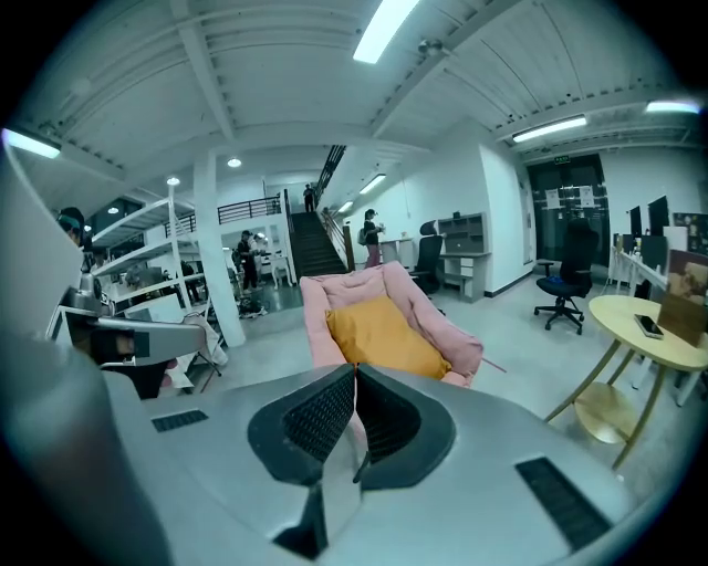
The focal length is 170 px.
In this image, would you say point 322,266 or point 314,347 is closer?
point 314,347

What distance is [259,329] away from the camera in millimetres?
2086

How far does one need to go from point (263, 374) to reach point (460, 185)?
360.9cm

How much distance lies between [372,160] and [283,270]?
3284 millimetres

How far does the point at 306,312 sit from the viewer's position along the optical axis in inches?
29.27

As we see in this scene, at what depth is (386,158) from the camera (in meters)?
3.09

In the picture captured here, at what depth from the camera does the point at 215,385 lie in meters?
1.13

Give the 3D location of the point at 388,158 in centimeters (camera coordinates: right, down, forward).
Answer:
(72.2, -265.7, 309.9)

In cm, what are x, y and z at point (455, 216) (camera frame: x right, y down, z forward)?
(164.7, -108.2, 242.0)

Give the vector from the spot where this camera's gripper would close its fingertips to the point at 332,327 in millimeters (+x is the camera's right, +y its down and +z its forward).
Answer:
(-98, 159, 640)

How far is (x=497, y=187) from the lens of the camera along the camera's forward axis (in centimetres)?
193.0

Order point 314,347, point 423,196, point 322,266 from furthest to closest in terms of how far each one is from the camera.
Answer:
point 322,266, point 423,196, point 314,347

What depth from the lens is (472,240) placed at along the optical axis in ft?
7.30

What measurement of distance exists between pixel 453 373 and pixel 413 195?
3.58m

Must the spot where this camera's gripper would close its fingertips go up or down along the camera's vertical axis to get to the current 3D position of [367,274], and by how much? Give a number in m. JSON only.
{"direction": "up", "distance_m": 0.093}

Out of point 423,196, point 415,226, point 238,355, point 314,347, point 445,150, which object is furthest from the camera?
point 415,226

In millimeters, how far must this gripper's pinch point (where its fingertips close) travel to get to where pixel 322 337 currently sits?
602

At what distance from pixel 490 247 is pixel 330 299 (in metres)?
2.50

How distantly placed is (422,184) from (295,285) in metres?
3.53

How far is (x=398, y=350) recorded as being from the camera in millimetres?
612

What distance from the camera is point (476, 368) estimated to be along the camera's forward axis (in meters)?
0.51

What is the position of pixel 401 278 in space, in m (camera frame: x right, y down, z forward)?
(0.266, -0.021, 0.954)

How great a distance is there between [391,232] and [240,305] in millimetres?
3735

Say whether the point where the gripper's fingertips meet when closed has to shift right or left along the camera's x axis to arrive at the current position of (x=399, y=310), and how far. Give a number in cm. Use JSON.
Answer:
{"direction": "right", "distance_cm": 25.3}

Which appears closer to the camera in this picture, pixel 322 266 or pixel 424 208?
pixel 424 208

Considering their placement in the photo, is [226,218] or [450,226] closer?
[450,226]

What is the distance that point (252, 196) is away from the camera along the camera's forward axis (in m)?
6.09
